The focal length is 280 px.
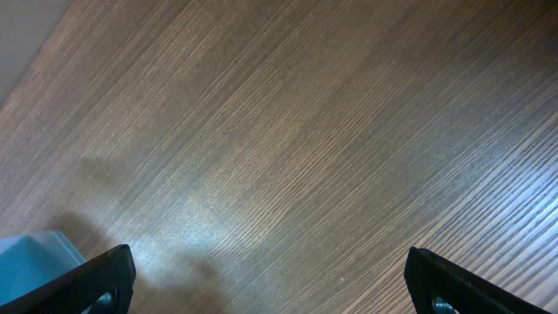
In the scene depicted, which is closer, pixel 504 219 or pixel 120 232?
pixel 504 219

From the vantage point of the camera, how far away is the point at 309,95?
1.025 ft

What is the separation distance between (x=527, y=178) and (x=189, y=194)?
360 millimetres

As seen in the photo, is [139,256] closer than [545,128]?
No

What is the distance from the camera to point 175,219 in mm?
343

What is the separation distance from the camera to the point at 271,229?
1.062ft

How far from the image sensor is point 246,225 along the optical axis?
32.8 cm

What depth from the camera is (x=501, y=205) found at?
0.283 m

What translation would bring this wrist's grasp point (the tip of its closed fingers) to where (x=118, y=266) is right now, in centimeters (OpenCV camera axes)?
(-4.7, -0.2, -1.0)

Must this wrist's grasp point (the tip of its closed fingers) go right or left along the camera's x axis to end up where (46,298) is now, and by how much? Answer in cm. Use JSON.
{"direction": "left", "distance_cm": 4.8}

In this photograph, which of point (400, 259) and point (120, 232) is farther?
point (120, 232)

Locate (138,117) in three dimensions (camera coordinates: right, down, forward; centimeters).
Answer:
(-17.1, -4.8, 34.8)

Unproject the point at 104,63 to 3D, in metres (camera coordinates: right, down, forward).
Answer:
(-0.218, -0.117, 0.354)

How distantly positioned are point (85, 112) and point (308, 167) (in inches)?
11.51

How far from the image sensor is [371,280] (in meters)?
0.307

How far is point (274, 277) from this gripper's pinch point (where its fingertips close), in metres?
0.253

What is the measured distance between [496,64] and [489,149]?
0.278 ft

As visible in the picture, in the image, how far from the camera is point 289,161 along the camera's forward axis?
1.043 ft

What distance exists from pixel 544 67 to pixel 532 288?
0.219 meters

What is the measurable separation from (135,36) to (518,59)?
422 mm

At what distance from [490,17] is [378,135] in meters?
0.158

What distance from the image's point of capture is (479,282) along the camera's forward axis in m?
0.068

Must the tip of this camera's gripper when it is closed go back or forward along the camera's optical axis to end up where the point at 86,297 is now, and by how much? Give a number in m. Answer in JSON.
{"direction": "back", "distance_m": 0.024}

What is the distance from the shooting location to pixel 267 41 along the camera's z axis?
1.046 ft

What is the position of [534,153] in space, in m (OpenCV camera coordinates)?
(0.255, -0.003, 0.277)
